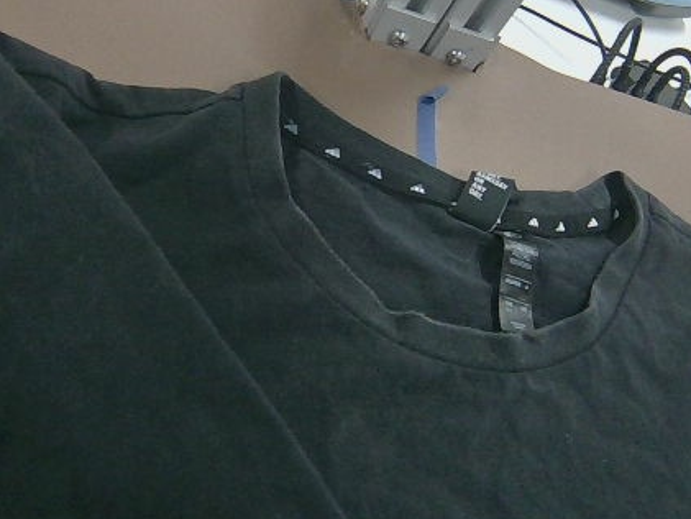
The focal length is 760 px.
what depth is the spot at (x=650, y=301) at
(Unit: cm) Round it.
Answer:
~36 centimeters
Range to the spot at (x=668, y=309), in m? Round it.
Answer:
~0.36 meters
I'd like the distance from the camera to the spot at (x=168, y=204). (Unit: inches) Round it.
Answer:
~11 inches
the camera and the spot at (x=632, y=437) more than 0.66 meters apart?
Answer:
no
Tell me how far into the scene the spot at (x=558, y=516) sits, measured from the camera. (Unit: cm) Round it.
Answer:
~28 centimeters
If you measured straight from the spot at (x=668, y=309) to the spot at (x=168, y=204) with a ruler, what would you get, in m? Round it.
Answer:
~0.24 meters
